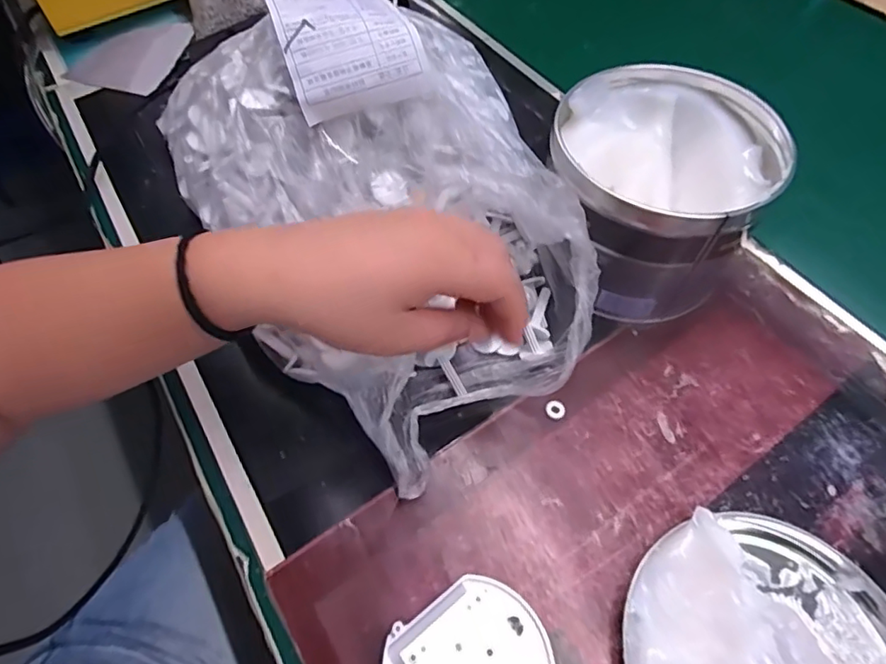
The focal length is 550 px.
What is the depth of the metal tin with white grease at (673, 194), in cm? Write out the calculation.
Endpoints: (656, 63), (656, 324)
Actual span ≈ 16.4 cm
Apparent span = 324 - 63 = 261 px
Distance = focal length * actual span / apparent span = 550 * 16.4 / 261 = 34.6 cm
